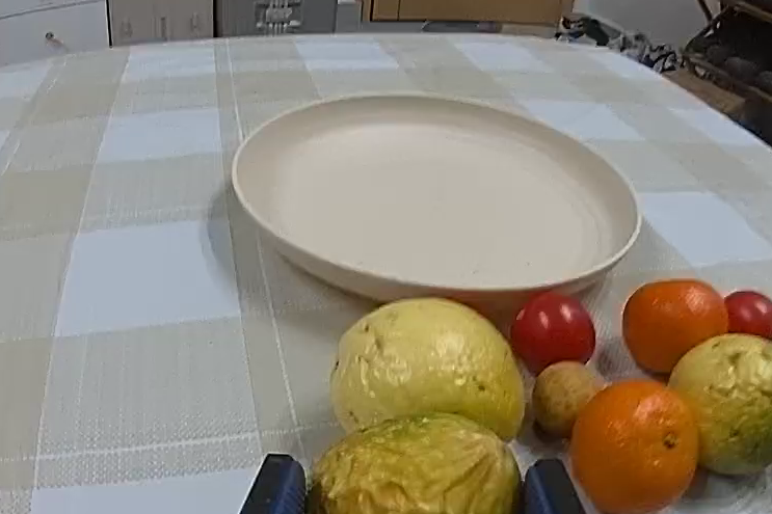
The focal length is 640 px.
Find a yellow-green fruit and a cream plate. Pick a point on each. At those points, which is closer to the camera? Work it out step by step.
Yellow-green fruit: at (415, 506), depth ≈ 11.2 cm
Cream plate: at (391, 196), depth ≈ 41.5 cm
Depths: 11.2 < 41.5
Closer to the camera: yellow-green fruit
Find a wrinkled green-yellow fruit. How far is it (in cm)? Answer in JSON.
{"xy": [749, 393], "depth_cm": 23.1}
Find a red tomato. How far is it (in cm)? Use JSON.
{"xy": [553, 327], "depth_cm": 28.7}
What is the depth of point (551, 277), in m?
0.363
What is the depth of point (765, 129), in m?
2.057
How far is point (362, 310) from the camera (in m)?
0.328
